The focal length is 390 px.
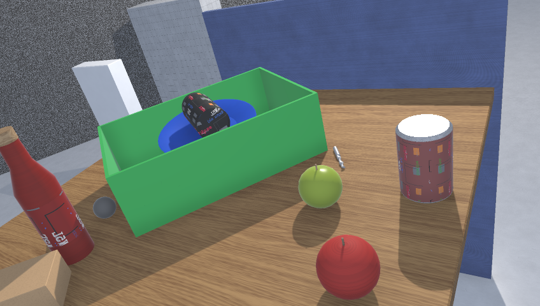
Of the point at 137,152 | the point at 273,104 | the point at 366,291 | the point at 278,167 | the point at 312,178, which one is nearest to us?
the point at 366,291

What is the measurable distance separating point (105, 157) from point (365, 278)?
471mm

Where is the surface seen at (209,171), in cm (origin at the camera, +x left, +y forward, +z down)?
(10.3, 67.1, 3.2)

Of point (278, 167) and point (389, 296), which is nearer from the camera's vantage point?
point (389, 296)

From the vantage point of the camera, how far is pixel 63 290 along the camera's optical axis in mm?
573

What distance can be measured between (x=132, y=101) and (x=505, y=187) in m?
1.905

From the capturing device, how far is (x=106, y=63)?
7.034 feet

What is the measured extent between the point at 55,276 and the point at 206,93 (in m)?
0.474

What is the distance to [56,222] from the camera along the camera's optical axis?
60.0 centimetres

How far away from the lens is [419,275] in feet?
1.523

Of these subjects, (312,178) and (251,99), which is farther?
(251,99)

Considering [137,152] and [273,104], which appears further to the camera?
[273,104]

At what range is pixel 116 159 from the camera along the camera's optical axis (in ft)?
2.799

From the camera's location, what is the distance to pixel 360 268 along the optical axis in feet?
1.387

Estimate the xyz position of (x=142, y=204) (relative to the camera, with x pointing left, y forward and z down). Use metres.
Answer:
(0.208, 0.642, 0.084)

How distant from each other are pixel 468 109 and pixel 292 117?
0.355 metres

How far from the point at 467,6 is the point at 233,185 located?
2.188ft

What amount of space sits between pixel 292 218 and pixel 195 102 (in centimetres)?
29.4

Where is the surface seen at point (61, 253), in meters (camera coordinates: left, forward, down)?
(0.329, 0.622, 0.158)

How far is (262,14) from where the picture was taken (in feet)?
3.786

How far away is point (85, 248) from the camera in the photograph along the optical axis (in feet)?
2.102

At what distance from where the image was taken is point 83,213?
30.18 inches

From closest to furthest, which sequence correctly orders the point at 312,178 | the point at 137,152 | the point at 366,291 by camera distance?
the point at 366,291, the point at 312,178, the point at 137,152
